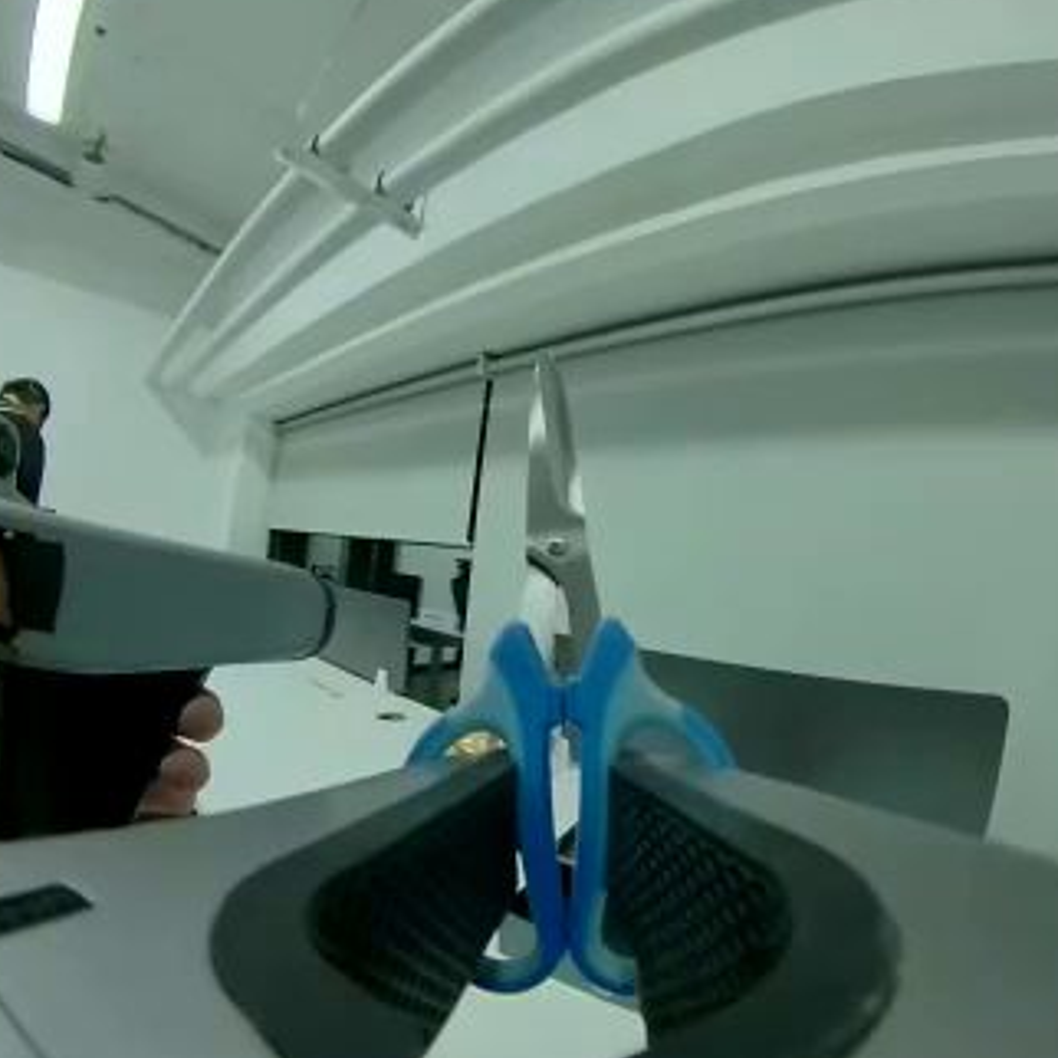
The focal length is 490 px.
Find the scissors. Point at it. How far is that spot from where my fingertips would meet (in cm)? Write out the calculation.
Where the fingertips would meet: at (547, 751), depth ≈ 10.7 cm
Scissors: at (527, 701), depth ≈ 10.4 cm
Forward = object depth − fingertip depth = 10.4 − 10.7 = -0.3 cm
Right of the fingertips ≈ -0.4 cm
Down from the fingertips ≈ -1.3 cm
Straight-line distance = √(forward² + right² + down²) = √((-0.3)² + (-0.4)² + (-1.3)²) = 1.4 cm
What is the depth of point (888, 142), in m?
0.745
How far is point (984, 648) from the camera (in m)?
0.735
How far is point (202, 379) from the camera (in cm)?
272.2
